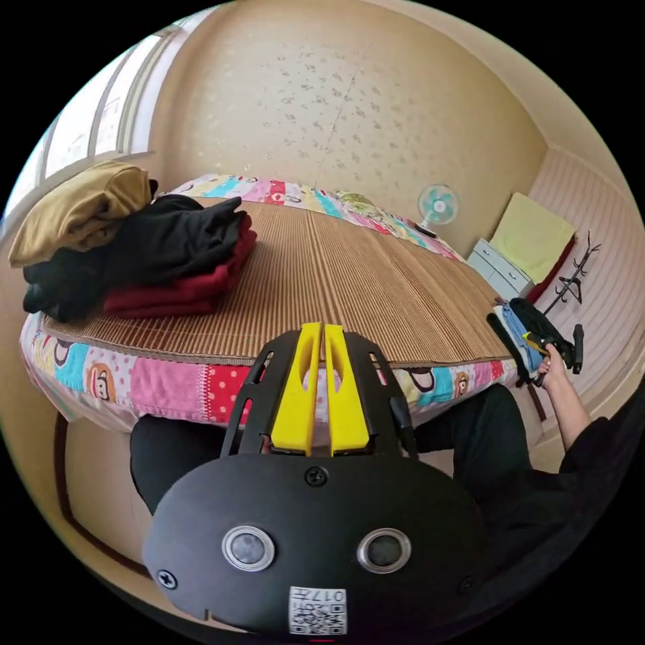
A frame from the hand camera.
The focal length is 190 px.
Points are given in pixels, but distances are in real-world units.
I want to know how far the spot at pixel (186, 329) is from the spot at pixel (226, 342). 3.5 in
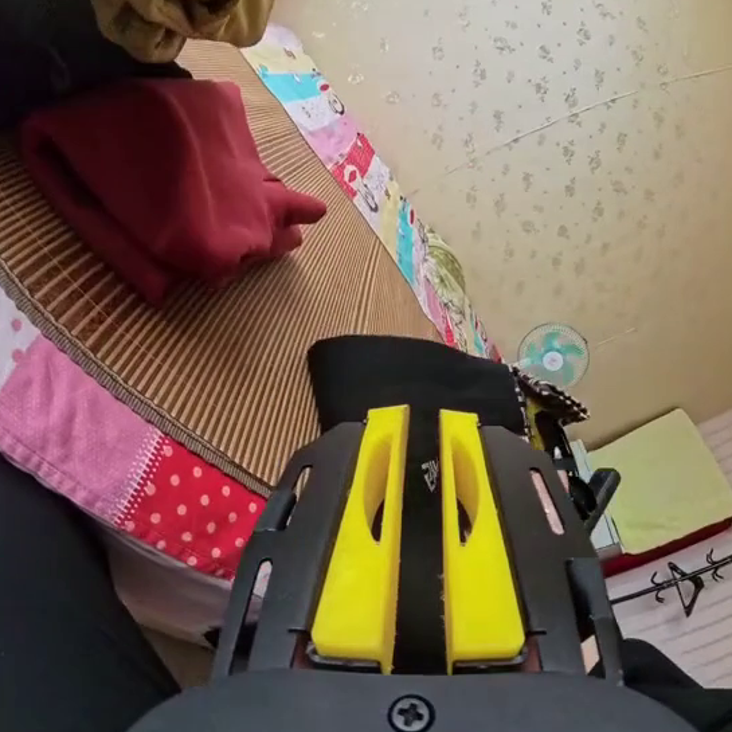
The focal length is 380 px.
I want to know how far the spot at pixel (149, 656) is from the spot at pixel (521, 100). 92.1 in
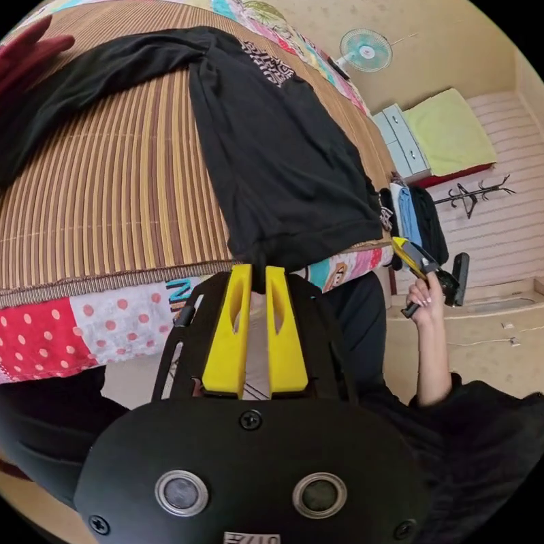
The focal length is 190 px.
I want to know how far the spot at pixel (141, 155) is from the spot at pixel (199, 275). 6.2 in
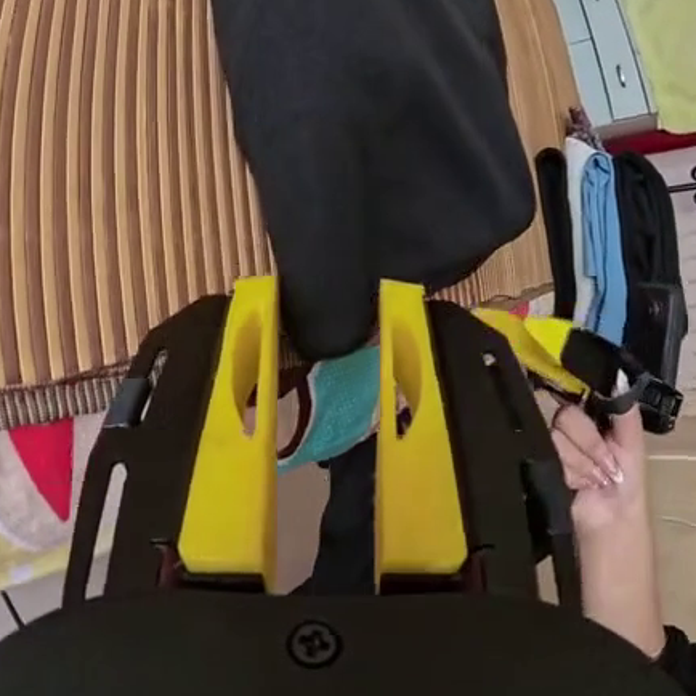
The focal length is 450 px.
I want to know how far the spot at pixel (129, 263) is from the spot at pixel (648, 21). 122.0 in
